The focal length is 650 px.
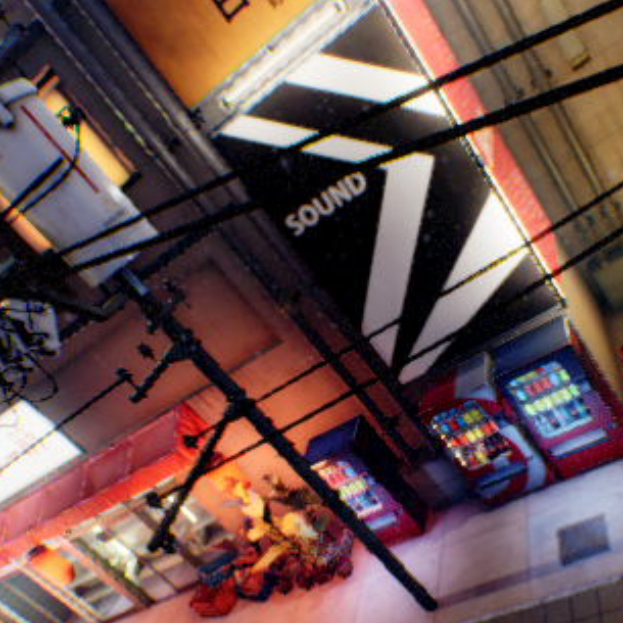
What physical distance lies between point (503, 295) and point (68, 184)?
17.9 ft

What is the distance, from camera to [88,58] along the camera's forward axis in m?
8.63

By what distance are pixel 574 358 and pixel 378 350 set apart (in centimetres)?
283

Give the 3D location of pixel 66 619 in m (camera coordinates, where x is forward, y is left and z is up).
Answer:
(17.02, 6.33, -8.17)

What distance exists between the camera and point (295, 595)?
11.2 meters

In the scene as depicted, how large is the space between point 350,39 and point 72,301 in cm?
421

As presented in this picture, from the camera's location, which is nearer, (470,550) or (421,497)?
(470,550)

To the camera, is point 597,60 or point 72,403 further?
point 72,403

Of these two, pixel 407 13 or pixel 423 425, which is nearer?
pixel 407 13

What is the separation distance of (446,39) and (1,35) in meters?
6.36

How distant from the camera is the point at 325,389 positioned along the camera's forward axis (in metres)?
10.4

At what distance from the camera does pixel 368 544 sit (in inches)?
328

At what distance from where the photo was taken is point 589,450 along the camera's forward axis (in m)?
8.69

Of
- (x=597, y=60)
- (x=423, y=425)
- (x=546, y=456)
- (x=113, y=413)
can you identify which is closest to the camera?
(x=546, y=456)

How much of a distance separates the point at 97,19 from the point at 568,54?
6.88 metres

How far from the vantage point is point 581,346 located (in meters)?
8.76

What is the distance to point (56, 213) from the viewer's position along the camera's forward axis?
6045 millimetres

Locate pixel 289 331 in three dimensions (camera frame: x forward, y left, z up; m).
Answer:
(10.09, 0.28, -0.38)

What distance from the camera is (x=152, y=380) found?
6845 mm

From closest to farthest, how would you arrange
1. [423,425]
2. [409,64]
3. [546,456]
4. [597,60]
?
[409,64] < [546,456] < [423,425] < [597,60]

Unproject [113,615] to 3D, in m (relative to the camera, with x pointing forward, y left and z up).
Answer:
(15.19, 4.59, -7.24)

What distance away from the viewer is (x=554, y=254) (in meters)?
9.96

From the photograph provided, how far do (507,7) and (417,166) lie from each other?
383cm
